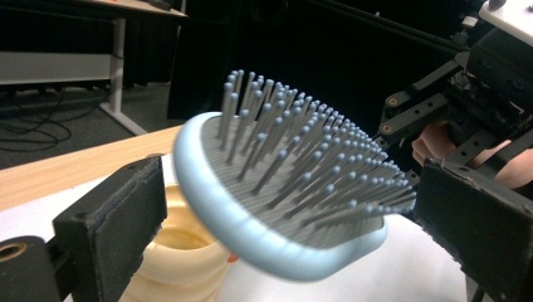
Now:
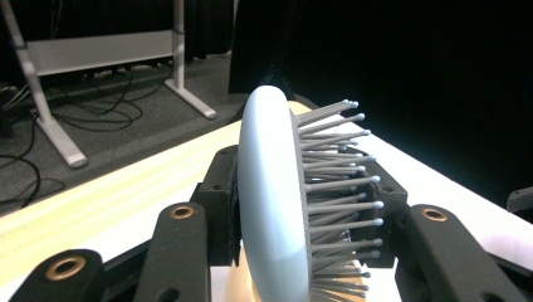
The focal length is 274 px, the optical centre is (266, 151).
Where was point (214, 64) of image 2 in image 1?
[155, 92]
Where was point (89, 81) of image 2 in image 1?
[10, 99]
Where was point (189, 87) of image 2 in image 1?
[126, 111]
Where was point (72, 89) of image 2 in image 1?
out of view
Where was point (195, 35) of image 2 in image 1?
[136, 62]
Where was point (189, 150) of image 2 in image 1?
[111, 149]
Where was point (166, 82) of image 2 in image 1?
[101, 105]
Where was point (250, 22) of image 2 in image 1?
[190, 52]
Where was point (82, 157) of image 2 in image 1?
out of view
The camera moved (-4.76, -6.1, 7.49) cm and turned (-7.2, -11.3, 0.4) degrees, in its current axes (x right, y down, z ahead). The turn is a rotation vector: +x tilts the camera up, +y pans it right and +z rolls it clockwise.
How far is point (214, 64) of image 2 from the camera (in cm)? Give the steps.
Match in image 1: (155, 92)
Lens distortion: small
Without the rotation = (155, 92) rotated by (7.2, 11.3, -0.4) degrees = (211, 60)
Shift in y = 60 - 64 = -4 px, too small to triangulate
Estimated depth ≈ 220.8 cm
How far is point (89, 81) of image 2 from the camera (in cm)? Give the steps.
Match in image 1: (10, 99)
Lens distortion: small
Without the rotation = (10, 99) rotated by (7.2, 11.3, -0.4) degrees = (91, 74)
Shift in y = 74 - 81 = -7 px, too small to triangulate
Estimated depth ≈ 167.9 cm
